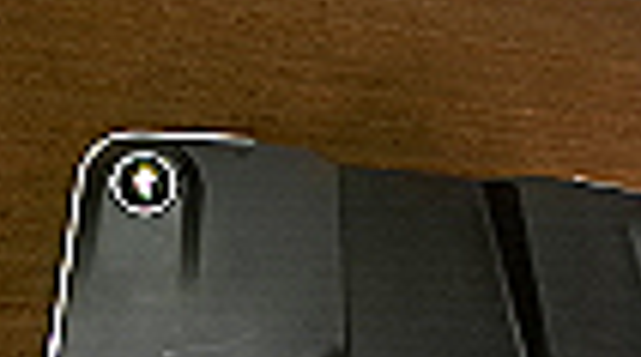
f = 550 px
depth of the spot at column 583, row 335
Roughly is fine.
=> Approximately 52 cm.
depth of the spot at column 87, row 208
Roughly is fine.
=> Approximately 43 cm.
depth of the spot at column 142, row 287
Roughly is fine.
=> Approximately 42 cm.
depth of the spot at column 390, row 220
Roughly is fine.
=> Approximately 55 cm.
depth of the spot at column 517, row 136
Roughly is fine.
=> Approximately 94 cm.
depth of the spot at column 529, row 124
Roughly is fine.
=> Approximately 96 cm.
